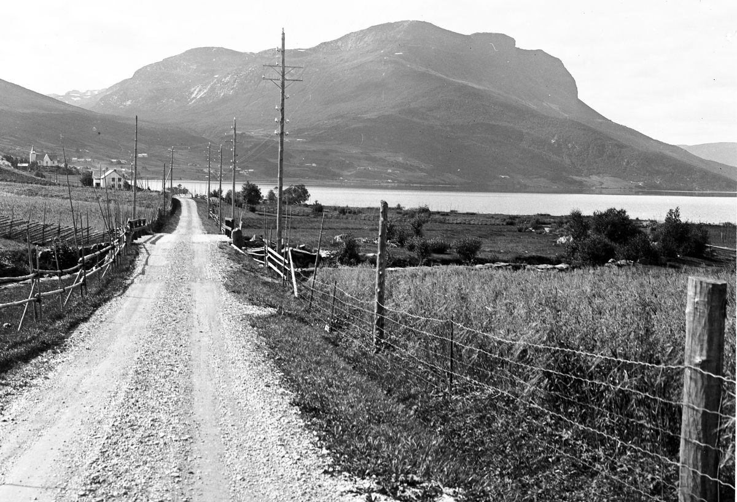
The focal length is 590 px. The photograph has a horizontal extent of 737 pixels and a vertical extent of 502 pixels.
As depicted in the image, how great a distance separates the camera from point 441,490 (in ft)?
20.7

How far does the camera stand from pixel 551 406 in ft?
26.5

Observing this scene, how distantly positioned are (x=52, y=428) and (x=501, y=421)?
6007 millimetres

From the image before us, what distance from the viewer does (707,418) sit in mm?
5074

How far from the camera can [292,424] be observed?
26.9ft

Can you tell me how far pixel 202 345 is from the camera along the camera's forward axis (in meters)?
13.0

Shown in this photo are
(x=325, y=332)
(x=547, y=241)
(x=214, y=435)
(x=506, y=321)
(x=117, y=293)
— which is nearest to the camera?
(x=214, y=435)

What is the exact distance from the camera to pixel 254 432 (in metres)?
7.91

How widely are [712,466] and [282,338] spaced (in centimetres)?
992

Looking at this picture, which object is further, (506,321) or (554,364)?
(506,321)

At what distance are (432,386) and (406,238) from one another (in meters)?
40.8

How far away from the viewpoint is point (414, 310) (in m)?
13.4

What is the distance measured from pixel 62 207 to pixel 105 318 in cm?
4620

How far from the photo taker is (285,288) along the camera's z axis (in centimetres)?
2405

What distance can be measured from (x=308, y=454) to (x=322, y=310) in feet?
34.6

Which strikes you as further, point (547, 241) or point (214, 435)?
point (547, 241)

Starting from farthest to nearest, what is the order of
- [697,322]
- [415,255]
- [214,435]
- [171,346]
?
1. [415,255]
2. [171,346]
3. [214,435]
4. [697,322]

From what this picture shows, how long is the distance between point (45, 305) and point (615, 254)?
123ft

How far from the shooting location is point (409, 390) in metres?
10.1

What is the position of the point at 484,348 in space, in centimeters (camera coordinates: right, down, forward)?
(197, 166, 1006)

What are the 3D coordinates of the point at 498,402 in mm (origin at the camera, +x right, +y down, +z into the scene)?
(1871, 2185, 8508)

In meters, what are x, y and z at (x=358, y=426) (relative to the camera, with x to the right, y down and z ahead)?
(-0.14, 2.38, 8.00)
